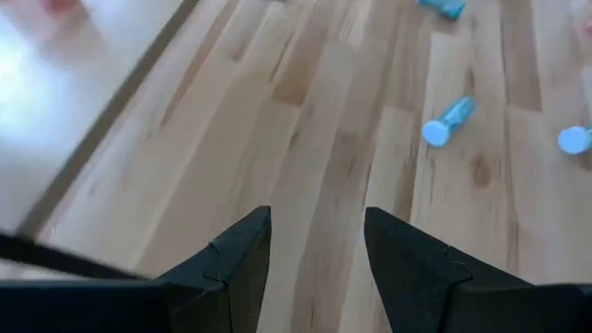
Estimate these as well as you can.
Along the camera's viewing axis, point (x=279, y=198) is 291 mm out.
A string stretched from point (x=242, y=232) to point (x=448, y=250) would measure 52 mm.
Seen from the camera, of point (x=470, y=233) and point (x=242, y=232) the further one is point (x=470, y=233).
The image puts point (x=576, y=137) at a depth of 307 mm.
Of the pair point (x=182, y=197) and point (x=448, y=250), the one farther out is point (x=182, y=197).
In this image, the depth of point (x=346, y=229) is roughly 278 mm.
